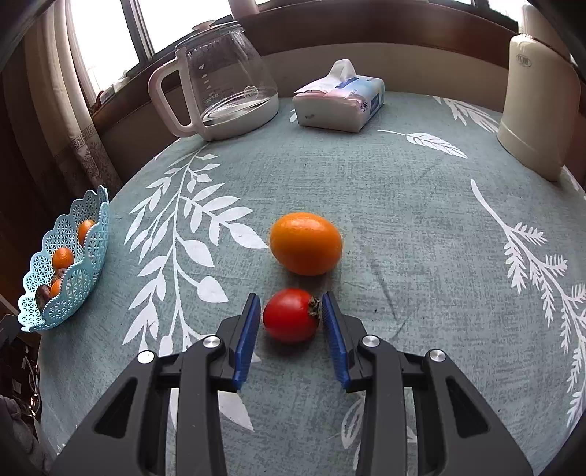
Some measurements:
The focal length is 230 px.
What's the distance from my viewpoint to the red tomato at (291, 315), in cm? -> 10.5
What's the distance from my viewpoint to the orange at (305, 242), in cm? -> 12.2
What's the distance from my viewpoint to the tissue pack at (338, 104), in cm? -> 22.6
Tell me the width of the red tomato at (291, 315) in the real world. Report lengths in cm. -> 2.9
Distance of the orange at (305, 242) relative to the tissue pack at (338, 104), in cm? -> 19.8
